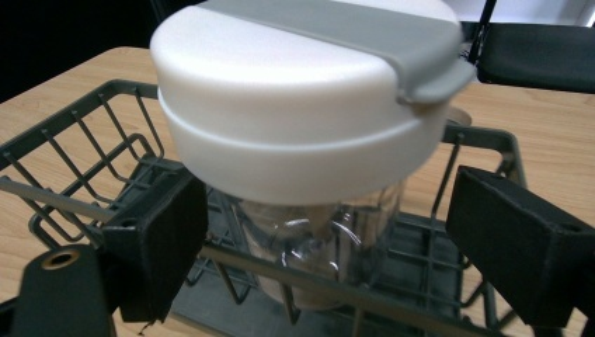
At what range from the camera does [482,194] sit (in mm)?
79

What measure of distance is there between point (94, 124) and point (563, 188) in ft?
1.518

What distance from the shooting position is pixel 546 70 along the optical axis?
2.184ft

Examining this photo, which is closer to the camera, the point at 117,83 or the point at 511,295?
the point at 511,295

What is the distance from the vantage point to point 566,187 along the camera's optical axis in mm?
236

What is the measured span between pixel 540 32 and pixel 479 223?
1.019 m

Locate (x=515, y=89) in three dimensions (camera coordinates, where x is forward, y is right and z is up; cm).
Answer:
(34.3, 24.8, 9.0)

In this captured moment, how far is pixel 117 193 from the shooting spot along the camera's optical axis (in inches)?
10.36

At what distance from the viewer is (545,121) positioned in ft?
0.978

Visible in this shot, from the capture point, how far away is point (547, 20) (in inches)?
34.96

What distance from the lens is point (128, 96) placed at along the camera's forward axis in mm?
397

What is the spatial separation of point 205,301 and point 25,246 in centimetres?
15.9

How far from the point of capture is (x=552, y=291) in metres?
0.063

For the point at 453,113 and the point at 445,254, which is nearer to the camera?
the point at 445,254

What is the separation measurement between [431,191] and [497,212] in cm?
17.7

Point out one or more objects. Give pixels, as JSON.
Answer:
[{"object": "lidded clear jar", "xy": [309, 141]}]

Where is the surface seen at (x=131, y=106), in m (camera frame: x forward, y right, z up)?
(0.377, -0.206, 0.077)

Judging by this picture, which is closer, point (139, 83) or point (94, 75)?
point (139, 83)
